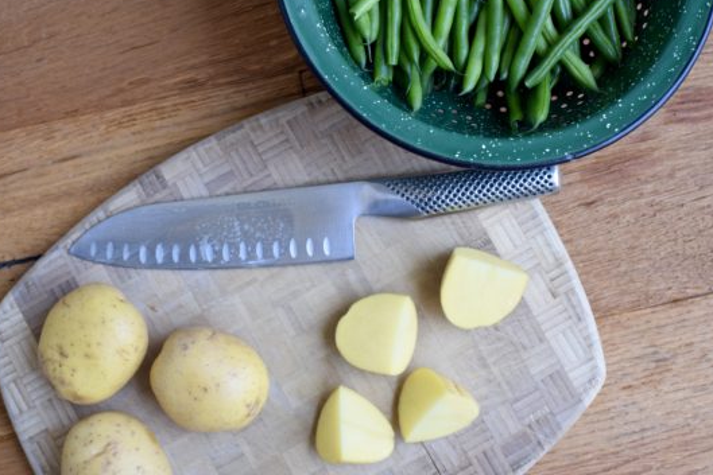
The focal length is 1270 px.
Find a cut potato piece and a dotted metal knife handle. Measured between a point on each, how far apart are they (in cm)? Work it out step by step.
Cut potato piece: at (480, 288), depth ≈ 79.1 cm
Dotted metal knife handle: at (472, 189), depth ≈ 79.3 cm
Gap across the image ≈ 6.2 cm
Depth gap = 79.3 - 79.1 = 0.2 cm
Straight-line distance = √(gap across the image² + depth gap²) = √(6.2² + 0.2²) = 6.2 cm
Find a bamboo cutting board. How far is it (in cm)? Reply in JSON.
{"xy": [307, 310], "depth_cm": 81.0}
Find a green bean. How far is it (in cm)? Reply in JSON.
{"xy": [524, 15], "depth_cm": 74.2}
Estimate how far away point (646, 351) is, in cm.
82.6
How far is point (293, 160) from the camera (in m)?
0.813
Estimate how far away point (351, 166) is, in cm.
81.3
